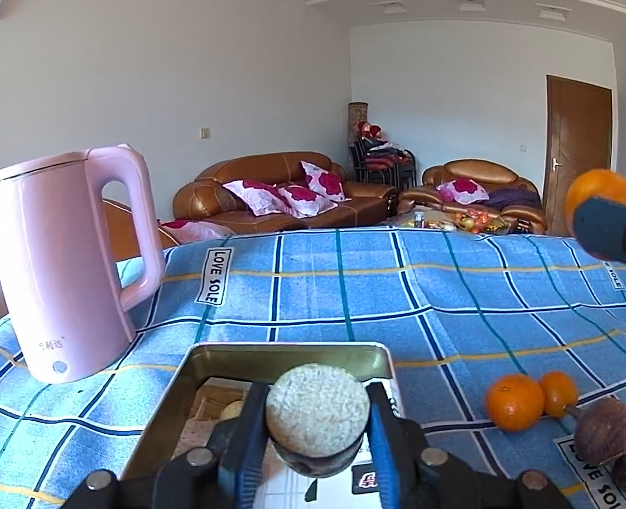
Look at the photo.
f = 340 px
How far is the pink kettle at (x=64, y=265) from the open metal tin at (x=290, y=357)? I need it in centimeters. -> roughly 22.5 cm
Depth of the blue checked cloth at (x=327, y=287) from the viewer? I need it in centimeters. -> roughly 39.8 cm
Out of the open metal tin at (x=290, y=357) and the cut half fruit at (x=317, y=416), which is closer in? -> the cut half fruit
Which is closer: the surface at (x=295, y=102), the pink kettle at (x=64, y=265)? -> the pink kettle at (x=64, y=265)
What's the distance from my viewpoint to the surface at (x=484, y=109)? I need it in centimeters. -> roughly 356.1 cm
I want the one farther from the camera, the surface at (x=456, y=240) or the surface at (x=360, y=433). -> the surface at (x=456, y=240)
